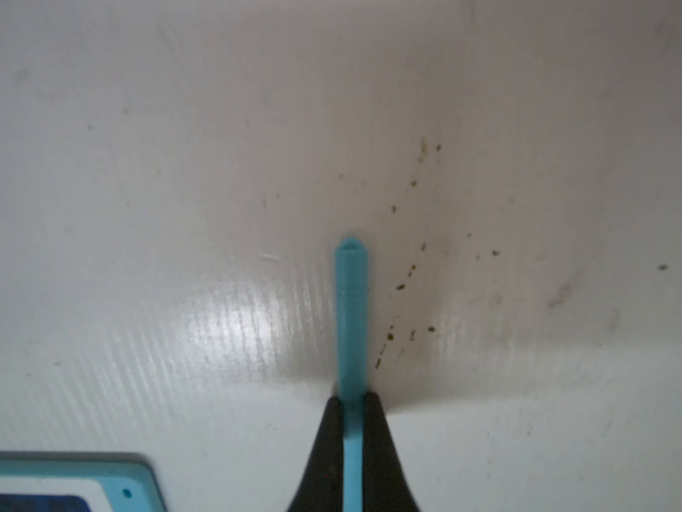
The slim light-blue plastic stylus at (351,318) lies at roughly 0.082 metres from the camera.
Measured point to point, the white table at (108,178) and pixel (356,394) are 0.088 metres apart.
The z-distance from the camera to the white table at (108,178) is 0.071 metres.
